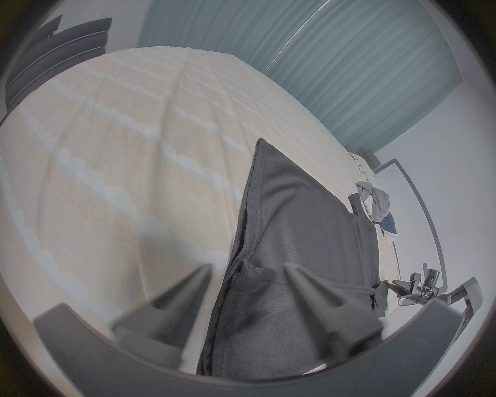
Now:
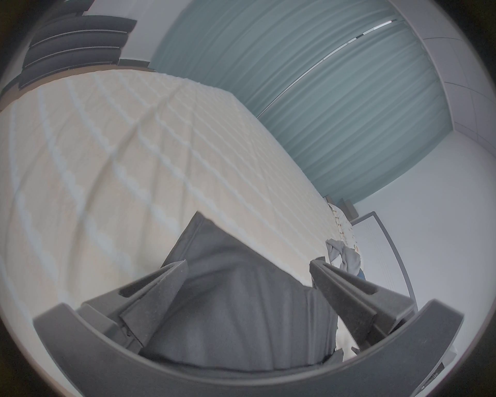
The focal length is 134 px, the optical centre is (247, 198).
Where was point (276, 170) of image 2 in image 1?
[299, 118]
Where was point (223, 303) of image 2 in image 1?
[301, 213]
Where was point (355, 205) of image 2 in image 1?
[375, 153]
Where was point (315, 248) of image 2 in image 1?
[348, 186]
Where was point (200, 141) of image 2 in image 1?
[232, 91]
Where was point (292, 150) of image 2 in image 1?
[304, 102]
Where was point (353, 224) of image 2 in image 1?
[375, 172]
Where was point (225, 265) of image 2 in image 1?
[294, 181]
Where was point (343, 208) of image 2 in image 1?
[364, 156]
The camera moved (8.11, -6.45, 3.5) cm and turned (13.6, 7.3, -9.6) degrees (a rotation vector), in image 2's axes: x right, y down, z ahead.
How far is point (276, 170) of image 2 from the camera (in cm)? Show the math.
Match in image 1: (299, 118)
Lens distortion: too large to triangulate
Estimated depth ≈ 60.1 cm
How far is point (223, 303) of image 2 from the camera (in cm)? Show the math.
Match in image 1: (301, 213)
Lens distortion: too large to triangulate
Estimated depth ≈ 15.3 cm
